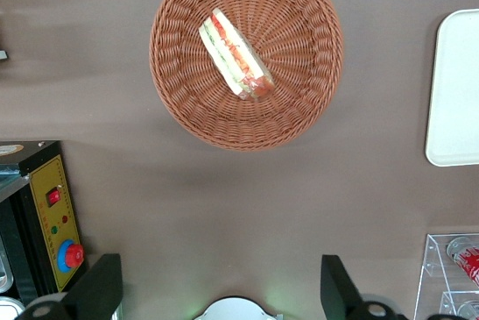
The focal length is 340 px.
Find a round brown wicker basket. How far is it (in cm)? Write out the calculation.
Position in the image: (305, 103)
Edge pixels: (149, 50), (342, 50)
Span in the image = 342 - 149 = 193 px
Physical span ≈ 29.0 cm
Depth = focal length * physical span / span in the image = 340 * 29.0 / 193 = 51.1 cm
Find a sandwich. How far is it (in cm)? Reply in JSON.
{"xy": [235, 54], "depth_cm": 46.8}
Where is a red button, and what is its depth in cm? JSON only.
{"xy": [53, 196], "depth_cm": 58.7}
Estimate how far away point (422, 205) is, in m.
0.656
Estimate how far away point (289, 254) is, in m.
0.696
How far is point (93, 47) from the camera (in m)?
0.561
